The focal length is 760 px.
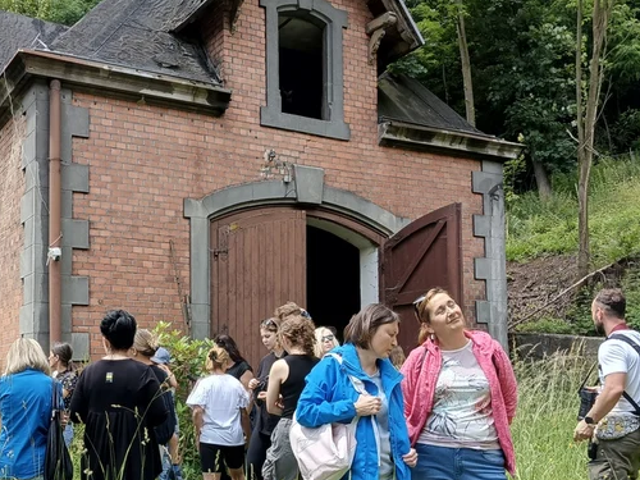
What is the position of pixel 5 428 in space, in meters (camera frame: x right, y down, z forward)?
(-2.06, 1.23, 4.74)

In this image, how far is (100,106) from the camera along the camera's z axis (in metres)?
8.84

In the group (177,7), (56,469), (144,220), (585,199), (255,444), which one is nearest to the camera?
(56,469)

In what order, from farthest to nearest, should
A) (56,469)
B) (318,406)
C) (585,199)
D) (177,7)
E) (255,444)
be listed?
(585,199) > (177,7) > (255,444) > (56,469) > (318,406)

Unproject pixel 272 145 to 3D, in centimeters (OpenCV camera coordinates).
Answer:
(-64, -121, 1005)

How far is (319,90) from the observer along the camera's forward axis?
514 inches

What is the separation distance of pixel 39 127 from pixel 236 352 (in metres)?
3.53

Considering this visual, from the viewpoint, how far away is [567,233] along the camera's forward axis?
765 inches

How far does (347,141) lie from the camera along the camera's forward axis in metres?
10.8

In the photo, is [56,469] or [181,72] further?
[181,72]

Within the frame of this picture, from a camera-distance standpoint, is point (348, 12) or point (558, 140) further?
point (558, 140)

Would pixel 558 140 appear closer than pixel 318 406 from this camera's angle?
No

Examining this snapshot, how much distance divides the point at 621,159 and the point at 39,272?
20.9m

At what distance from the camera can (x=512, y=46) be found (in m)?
24.6

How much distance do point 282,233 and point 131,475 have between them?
5.74 metres

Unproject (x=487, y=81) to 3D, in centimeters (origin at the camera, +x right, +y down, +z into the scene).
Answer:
(522, -494, 2531)

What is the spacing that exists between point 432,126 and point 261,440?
22.0 ft

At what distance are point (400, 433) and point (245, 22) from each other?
25.2ft

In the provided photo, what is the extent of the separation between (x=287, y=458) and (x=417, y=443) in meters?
1.93

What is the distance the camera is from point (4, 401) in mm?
4739

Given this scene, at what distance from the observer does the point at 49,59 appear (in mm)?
8376

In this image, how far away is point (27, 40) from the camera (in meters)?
16.1

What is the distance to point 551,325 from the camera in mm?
14445
